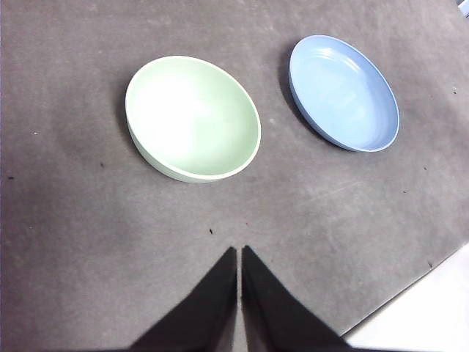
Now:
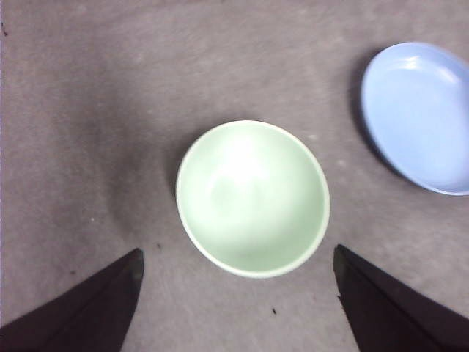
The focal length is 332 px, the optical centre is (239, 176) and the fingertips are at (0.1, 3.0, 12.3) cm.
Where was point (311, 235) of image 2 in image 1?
[245, 156]
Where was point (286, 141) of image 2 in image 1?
[225, 81]
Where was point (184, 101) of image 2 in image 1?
[133, 49]
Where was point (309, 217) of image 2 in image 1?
[243, 144]
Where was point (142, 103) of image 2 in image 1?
[93, 44]
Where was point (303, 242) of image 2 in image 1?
[236, 162]
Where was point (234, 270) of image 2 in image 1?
[172, 168]
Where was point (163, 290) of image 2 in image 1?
[104, 202]
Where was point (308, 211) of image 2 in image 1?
[242, 139]
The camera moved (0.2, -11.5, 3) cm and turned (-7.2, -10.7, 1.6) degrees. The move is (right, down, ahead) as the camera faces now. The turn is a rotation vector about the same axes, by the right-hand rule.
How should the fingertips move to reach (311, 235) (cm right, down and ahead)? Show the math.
Match in image 1: (245, 156)
Lens distortion: small
Without the rotation = (245, 156) rotated by (7.2, 10.7, -1.6) degrees = (307, 112)
Shift in y = 112 − 235 = -123 px
Pixels from centre = 112 − 176 = -64 px
Depth = (focal length × move down − pixels from centre × move ahead) ÷ shift = (332 × (-11.5) − (-64) × 3) ÷ (-123) = (-3818 − (-192)) ÷ (-123) = -3626 ÷ (-123) = 29.5 cm
Right of the camera = (x − centre x) × depth ÷ focal length = (311 − 239) × 29.5 ÷ 332 = 6.4 cm
Down from the camera = (y − centre y) × depth ÷ focal length = (235 − 176) × 29.5 ÷ 332 = 5.2 cm
Offset = (right, down, depth) − fingertips = (6.4, 5.2, 29.5) − (0.1, 3.0, 12.3) = (6.3, 2.2, 17.2) cm
If I closed now, would that point be between the fingertips? no
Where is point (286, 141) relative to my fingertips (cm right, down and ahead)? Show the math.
Match in image 1: (225, 81)
Lens distortion: small
Without the rotation = (225, 81) rotated by (7.2, 10.7, -1.6) degrees = (285, 32)
Shift in y = 32 − 141 = -109 px
Pixels from centre = 32 − 176 = -144 px
Depth = (focal length × move down − pixels from centre × move ahead) ÷ shift = (332 × (-11.5) − (-144) × 3) ÷ (-109) = (-3818 − (-432)) ÷ (-109) = -3386 ÷ (-109) = 31.1 cm
Right of the camera = (x − centre x) × depth ÷ focal length = (286 − 239) × 31.1 ÷ 332 = 4.4 cm
Down from the camera = (y − centre y) × depth ÷ focal length = (141 − 176) × 31.1 ÷ 332 = -3.3 cm
Offset = (right, down, depth) − fingertips = (4.4, -3.3, 31.1) − (0.1, 3.0, 12.3) = (4.3, -6.3, 18.8) cm
If I closed now, would that point be between the fingertips? no
